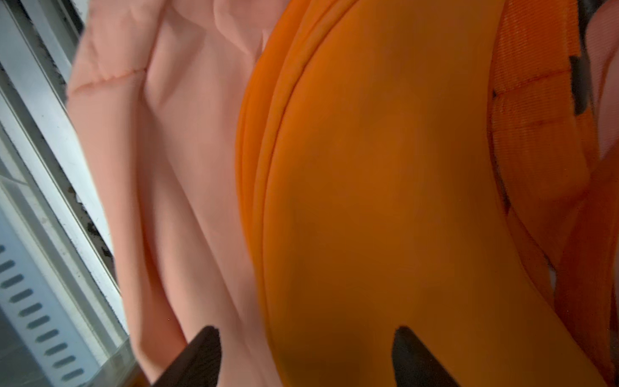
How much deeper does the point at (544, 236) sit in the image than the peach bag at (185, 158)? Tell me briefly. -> It's 3.1 in farther away.
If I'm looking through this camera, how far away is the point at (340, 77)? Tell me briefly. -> Approximately 4.1 in.
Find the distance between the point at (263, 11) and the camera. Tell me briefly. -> Depth: 3.9 in.
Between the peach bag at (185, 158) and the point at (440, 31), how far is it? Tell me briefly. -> approx 4.4 in
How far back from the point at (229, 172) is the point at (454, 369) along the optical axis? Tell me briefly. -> About 0.9 in further away.
